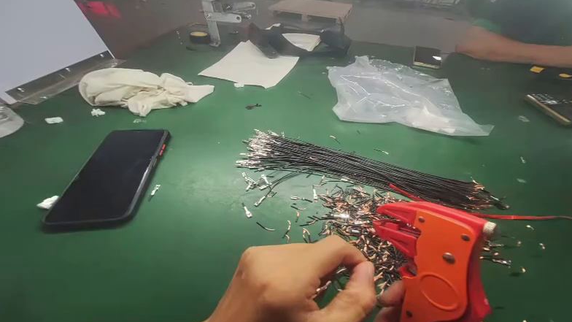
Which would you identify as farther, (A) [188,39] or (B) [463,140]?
(A) [188,39]

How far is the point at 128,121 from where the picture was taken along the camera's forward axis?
39.2cm

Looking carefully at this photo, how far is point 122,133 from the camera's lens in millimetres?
354

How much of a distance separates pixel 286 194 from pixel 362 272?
0.517ft

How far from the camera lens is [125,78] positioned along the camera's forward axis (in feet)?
1.24

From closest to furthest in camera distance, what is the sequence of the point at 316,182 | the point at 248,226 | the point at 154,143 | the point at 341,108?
the point at 248,226 → the point at 316,182 → the point at 154,143 → the point at 341,108

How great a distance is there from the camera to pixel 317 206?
281mm

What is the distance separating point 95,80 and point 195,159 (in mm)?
240

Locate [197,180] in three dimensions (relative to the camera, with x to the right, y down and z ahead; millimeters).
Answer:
(-108, 31, 308)

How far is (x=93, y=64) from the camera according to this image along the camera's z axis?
1.684 feet

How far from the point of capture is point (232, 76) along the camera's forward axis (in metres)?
0.49

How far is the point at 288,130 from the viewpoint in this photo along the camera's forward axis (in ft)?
1.23

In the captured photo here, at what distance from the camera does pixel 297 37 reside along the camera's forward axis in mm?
630

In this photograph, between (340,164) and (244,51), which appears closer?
(340,164)

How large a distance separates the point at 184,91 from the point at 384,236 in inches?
16.68

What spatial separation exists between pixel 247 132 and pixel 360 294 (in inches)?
11.92

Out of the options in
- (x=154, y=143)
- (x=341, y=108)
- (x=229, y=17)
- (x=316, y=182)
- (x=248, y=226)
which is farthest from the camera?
(x=229, y=17)

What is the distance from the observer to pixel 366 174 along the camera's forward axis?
30.7 centimetres

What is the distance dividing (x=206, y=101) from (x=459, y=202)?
44.5 centimetres

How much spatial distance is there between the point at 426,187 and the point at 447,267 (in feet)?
0.58

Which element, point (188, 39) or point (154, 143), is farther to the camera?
point (188, 39)

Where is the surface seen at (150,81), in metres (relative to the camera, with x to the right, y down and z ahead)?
(-0.223, -0.178, 0.393)

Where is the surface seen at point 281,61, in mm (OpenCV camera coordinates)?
(-10, -325, 540)
